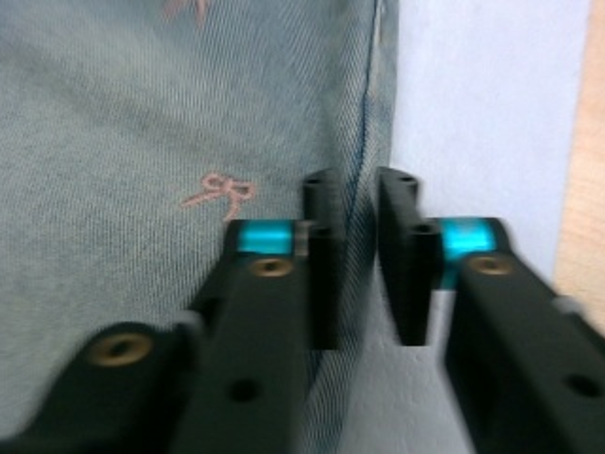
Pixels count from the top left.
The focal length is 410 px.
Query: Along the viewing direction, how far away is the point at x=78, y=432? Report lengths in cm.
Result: 5 centimeters
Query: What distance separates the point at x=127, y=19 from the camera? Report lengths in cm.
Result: 17 centimeters
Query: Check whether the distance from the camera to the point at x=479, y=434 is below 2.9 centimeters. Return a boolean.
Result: false
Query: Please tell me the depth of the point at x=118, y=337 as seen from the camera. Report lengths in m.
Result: 0.06 meters
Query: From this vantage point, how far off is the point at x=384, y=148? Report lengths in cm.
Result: 13 centimeters
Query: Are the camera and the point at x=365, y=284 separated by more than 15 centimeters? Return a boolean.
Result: false
